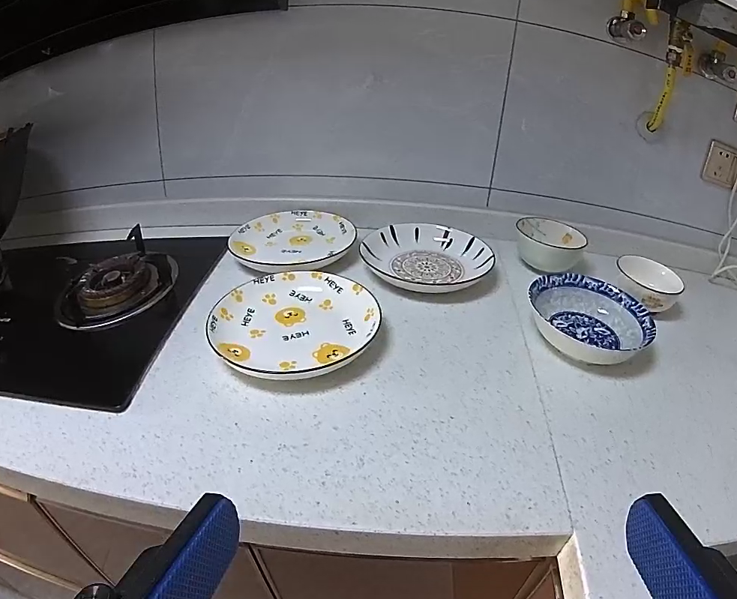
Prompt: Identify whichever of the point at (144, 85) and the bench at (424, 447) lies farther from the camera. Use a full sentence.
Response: Of the point at (144, 85) and the bench at (424, 447), the one farther from the camera is the point at (144, 85).

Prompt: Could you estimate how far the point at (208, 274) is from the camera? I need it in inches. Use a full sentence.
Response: The point at (208, 274) is at a depth of 28.7 in.

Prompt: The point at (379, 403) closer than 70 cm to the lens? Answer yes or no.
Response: Yes.

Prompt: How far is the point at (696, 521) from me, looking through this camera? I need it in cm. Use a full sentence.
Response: The point at (696, 521) has a depth from the camera of 33.9 cm.

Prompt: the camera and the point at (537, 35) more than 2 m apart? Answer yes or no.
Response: No.

